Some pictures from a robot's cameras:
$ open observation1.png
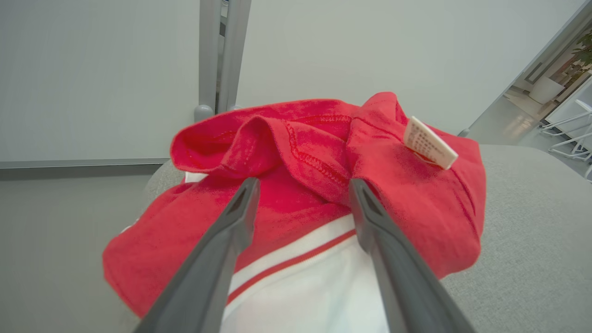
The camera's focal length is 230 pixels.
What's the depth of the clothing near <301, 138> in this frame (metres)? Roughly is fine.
roughly 0.14 m
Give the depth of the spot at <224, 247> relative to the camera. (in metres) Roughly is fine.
roughly 0.08 m
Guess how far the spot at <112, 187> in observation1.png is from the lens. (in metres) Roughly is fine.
roughly 0.58 m
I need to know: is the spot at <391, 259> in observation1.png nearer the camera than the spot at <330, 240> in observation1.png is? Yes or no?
yes
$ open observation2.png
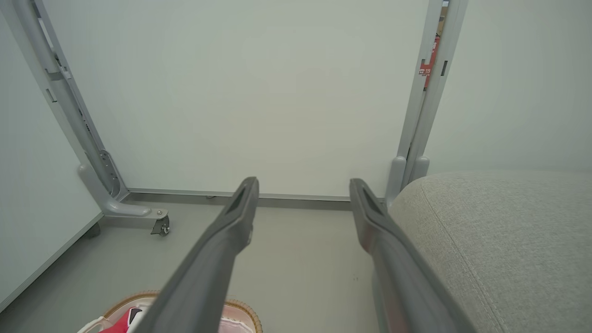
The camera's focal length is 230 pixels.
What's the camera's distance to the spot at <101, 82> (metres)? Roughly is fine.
roughly 0.66 m
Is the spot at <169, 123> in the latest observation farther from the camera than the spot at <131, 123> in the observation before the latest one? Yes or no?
yes
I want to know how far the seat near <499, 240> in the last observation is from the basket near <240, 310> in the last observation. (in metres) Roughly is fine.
roughly 0.42 m
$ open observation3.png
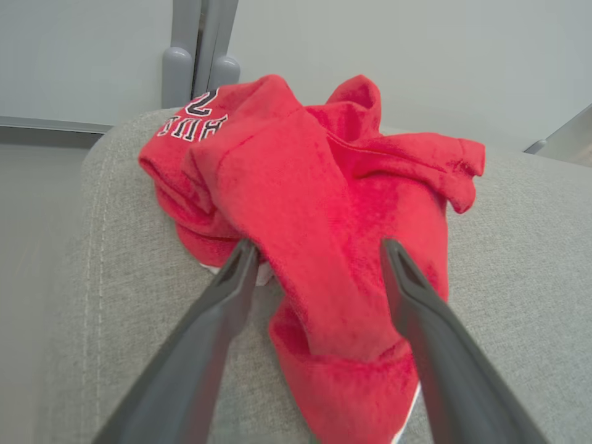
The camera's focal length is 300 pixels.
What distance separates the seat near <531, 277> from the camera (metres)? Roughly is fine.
roughly 0.23 m
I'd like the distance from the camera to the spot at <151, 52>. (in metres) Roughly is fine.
roughly 0.46 m
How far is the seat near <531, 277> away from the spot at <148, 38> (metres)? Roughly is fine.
roughly 0.54 m
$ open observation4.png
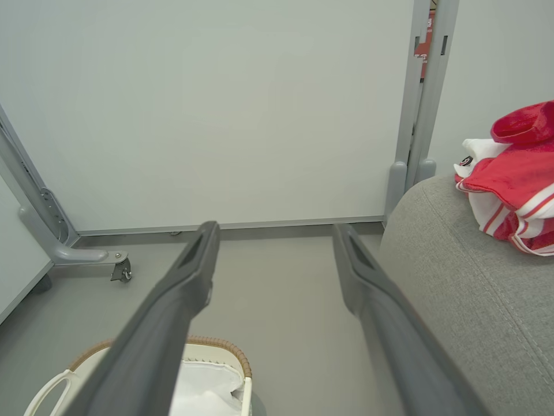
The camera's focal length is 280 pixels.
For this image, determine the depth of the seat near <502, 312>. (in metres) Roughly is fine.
roughly 0.25 m
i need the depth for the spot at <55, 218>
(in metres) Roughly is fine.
roughly 0.87 m
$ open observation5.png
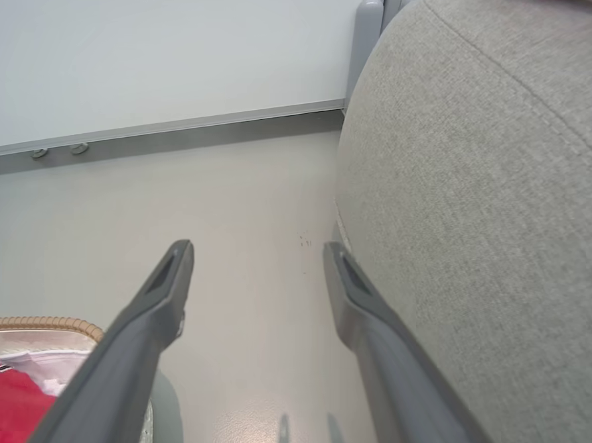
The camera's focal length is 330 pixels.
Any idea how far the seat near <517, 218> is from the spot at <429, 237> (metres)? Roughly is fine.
roughly 0.05 m
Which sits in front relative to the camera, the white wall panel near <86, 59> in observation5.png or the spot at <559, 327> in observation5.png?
the spot at <559, 327> in observation5.png
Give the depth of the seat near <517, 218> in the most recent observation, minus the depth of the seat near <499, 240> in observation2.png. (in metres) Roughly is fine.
-0.11 m
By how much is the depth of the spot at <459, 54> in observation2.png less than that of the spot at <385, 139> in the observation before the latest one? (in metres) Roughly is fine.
0.17 m
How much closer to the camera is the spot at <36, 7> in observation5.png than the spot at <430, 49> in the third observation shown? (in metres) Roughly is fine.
0.10 m
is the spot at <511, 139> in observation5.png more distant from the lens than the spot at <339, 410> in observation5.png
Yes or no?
no
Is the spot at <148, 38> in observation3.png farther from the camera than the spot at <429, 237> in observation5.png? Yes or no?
yes
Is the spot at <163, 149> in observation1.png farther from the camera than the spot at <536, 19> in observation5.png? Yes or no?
yes
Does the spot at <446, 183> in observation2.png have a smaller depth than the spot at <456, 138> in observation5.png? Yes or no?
no
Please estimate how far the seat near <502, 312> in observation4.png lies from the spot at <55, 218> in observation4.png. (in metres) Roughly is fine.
roughly 1.11 m
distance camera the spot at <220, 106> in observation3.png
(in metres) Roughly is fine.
roughly 0.18 m
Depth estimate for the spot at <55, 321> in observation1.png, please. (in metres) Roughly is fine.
roughly 0.37 m
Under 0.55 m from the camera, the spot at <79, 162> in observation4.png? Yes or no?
no
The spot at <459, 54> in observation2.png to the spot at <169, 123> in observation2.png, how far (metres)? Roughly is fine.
roughly 0.83 m
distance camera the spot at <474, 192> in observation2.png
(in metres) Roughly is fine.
roughly 0.35 m
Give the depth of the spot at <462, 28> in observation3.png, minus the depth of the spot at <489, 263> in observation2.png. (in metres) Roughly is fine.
0.27 m
